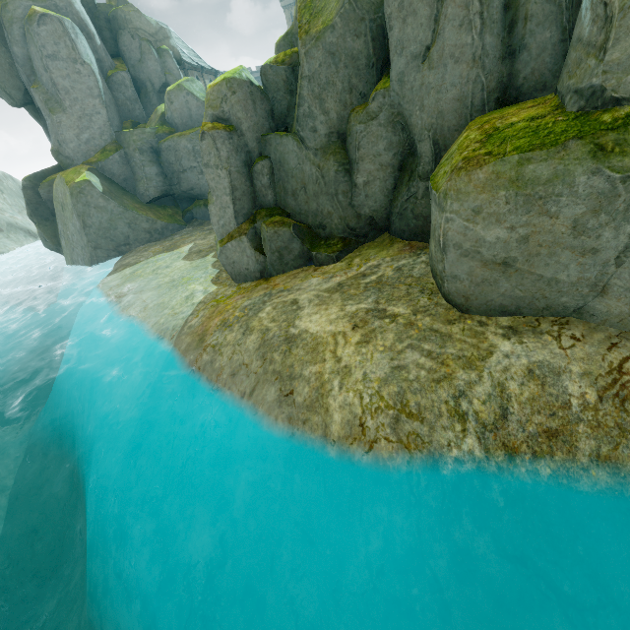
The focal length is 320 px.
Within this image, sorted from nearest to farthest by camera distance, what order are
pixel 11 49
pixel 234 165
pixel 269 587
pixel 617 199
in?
pixel 617 199, pixel 269 587, pixel 234 165, pixel 11 49

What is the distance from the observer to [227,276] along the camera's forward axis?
1240 centimetres

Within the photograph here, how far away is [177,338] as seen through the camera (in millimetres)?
9508

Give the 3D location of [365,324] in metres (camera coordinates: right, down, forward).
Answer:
(0.99, 0.18, 6.17)

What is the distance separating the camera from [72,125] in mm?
21188

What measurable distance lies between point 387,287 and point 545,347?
124 inches

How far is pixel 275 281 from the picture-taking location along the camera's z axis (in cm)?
983

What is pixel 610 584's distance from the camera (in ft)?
12.9

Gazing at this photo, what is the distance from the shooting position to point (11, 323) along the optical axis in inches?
952

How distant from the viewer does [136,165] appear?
22.3 m

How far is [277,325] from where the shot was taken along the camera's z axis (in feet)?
23.7

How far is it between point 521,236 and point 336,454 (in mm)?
4367

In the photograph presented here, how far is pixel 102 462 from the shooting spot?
8.48m

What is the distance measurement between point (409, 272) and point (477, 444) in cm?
394

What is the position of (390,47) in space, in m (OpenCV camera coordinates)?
(1.59, -5.63, 6.64)

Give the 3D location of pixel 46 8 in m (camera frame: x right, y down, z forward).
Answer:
(-17.30, -19.77, 20.31)

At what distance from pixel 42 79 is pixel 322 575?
3041cm

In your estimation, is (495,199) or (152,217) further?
(152,217)

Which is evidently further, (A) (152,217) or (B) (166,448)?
(A) (152,217)

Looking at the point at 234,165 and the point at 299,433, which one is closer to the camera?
the point at 299,433

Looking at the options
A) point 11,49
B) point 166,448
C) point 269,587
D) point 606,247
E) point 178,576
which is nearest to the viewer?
point 606,247

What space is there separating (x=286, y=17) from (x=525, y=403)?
65374mm

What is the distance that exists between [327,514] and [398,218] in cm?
695
